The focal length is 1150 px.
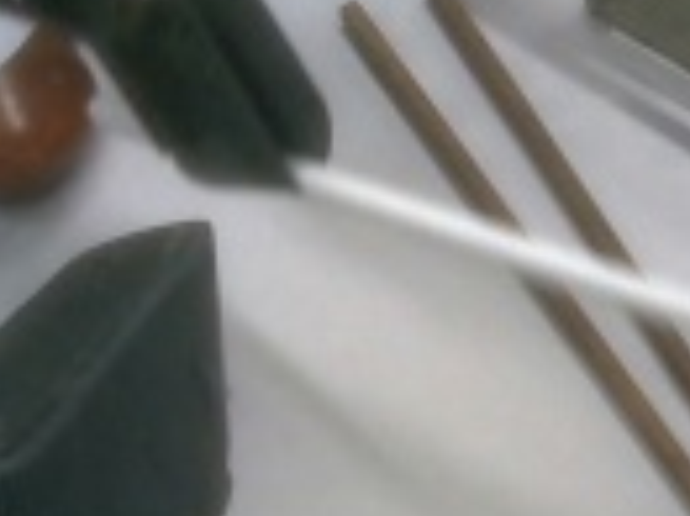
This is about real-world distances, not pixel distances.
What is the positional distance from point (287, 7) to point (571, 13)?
90 millimetres

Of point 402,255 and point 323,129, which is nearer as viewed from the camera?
point 323,129

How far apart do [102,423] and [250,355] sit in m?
0.200

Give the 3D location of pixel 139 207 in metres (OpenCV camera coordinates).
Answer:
(-0.053, -0.014, 0.317)

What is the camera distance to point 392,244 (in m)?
0.292

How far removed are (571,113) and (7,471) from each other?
26.2 cm

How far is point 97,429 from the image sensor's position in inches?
3.08

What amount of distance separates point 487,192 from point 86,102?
0.385 ft

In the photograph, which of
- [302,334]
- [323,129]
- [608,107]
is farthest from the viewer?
[608,107]

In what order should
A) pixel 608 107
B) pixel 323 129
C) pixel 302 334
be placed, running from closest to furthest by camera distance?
pixel 323 129, pixel 302 334, pixel 608 107

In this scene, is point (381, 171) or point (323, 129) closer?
point (323, 129)

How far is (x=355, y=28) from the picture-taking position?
348 millimetres

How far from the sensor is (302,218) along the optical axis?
304 mm

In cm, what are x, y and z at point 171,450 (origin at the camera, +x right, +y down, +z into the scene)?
(-1.3, 1.5, 9.1)

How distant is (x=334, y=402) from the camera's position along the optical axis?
26.5 centimetres

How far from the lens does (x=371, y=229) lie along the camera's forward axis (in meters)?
0.297

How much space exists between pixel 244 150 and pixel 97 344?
144mm

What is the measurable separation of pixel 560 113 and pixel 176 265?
236 mm

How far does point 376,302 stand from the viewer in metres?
0.282

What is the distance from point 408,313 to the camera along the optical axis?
27.7 cm

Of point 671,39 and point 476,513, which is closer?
point 476,513

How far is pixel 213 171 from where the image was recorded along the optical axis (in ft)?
0.745

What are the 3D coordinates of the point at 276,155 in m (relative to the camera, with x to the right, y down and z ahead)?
(-0.012, -0.020, 0.228)
